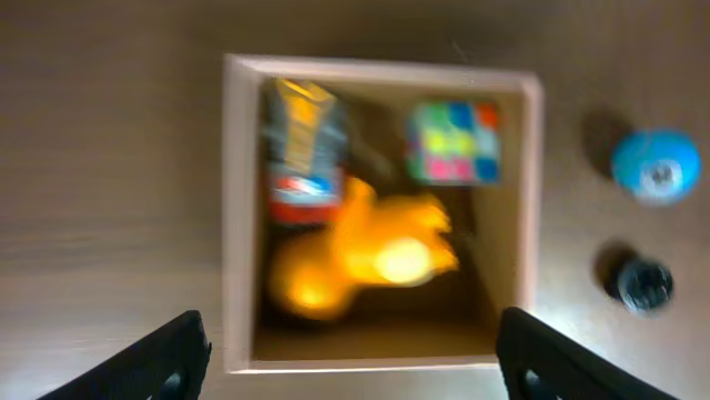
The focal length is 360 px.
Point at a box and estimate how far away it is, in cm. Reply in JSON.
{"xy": [413, 328], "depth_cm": 28.3}
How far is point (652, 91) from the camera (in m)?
0.343
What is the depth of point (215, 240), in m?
0.309
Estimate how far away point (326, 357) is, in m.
0.227
